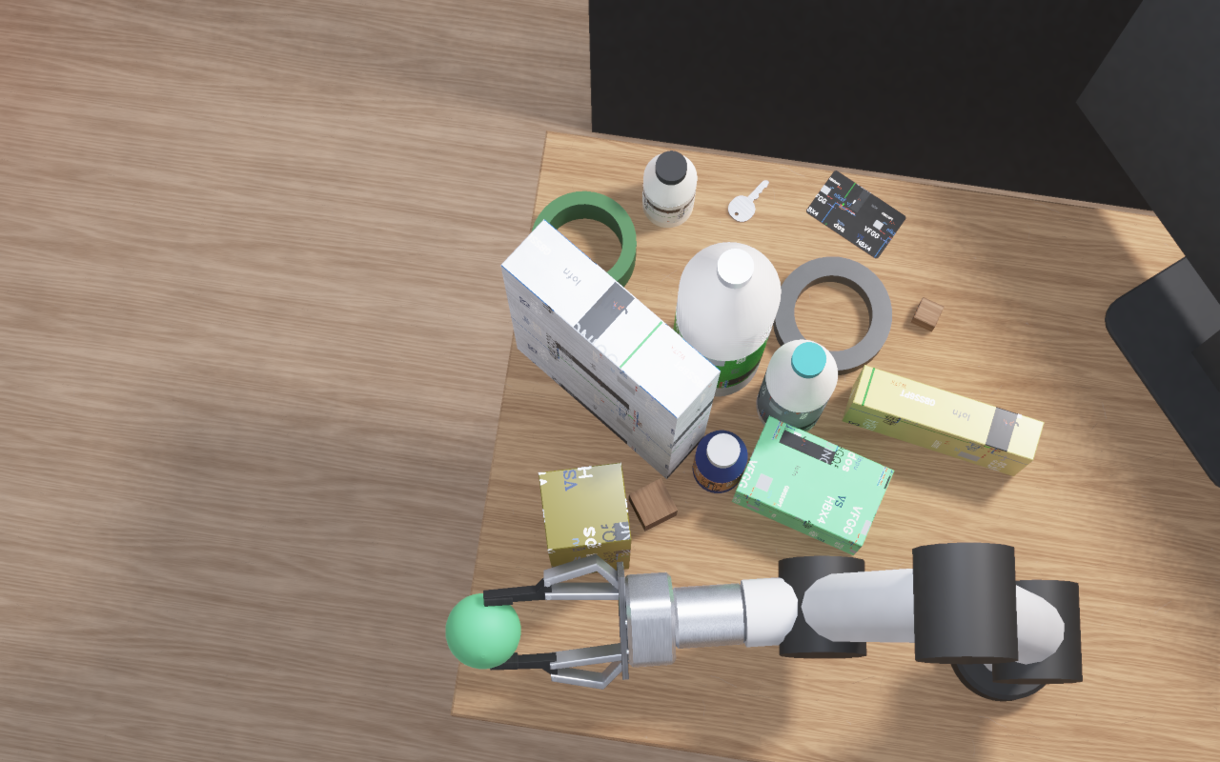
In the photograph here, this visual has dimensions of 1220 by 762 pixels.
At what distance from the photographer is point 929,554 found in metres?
1.445

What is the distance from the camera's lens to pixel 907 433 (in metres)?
1.847

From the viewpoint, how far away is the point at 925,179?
287.8cm

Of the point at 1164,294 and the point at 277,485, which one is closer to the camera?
the point at 1164,294

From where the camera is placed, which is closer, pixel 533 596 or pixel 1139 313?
pixel 533 596

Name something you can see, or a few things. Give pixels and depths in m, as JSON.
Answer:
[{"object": "ball", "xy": [482, 632], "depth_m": 1.684}, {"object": "bottle", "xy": [797, 384], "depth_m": 1.721}]

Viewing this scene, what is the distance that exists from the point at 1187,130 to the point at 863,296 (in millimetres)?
356

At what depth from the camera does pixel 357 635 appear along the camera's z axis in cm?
273.3

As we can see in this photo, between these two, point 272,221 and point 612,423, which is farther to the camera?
point 272,221

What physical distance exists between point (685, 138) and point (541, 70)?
246 mm

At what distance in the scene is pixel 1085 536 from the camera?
186.2 centimetres

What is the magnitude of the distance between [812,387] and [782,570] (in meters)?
0.164

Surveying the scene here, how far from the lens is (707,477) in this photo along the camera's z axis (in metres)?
1.805

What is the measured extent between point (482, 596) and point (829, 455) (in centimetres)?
35.4

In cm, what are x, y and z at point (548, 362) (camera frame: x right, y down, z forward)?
(-5.8, -1.8, 183.0)

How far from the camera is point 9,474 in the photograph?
109.55 inches

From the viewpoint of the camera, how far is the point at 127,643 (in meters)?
2.731

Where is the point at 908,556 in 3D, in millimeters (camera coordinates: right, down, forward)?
(286, 168, 1858)
